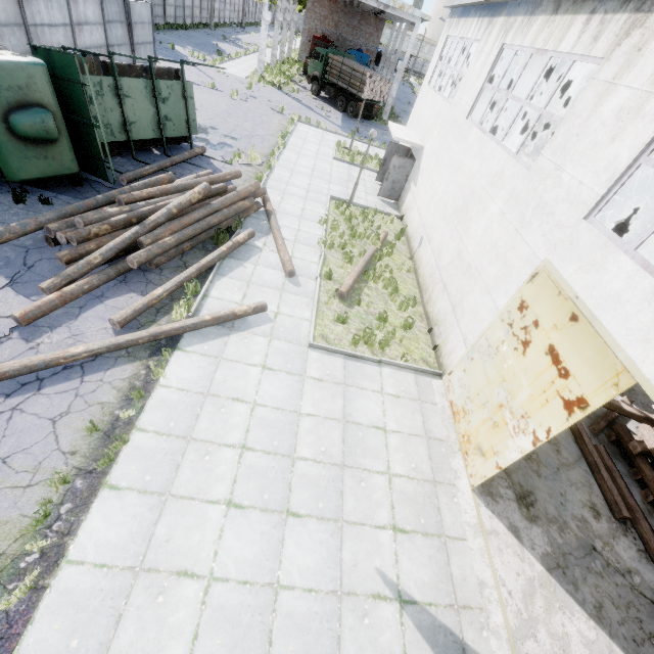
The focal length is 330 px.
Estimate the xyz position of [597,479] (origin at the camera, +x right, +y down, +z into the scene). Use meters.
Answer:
(6.48, 3.66, 7.84)

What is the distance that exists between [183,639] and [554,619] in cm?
594

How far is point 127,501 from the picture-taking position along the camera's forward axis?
5188 mm

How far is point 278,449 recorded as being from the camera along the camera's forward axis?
21.1ft

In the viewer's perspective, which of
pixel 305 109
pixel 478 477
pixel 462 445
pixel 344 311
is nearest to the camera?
pixel 478 477

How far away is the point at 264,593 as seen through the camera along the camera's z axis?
4.85 meters

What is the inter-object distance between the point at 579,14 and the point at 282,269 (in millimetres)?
9152

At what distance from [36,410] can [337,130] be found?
2671cm

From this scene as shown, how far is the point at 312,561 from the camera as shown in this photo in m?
5.29

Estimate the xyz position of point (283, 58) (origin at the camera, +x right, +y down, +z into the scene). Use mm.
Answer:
(-5425, -33505, 40844)

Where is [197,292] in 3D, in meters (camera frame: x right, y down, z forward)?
(-3.47, -0.92, 8.79)

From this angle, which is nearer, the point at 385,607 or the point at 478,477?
the point at 385,607

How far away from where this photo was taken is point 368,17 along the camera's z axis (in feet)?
143

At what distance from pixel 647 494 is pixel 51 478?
12316 mm

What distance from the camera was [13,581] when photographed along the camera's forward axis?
425 centimetres

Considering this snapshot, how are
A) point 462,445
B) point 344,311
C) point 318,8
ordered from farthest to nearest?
1. point 318,8
2. point 344,311
3. point 462,445

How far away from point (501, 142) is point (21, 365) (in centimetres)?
1223

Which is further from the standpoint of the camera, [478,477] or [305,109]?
[305,109]

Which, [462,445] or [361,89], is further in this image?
[361,89]

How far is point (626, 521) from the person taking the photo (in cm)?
731

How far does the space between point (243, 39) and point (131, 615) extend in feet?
216

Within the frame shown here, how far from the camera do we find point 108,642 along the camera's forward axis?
13.5 ft

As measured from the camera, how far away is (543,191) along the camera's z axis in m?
6.84
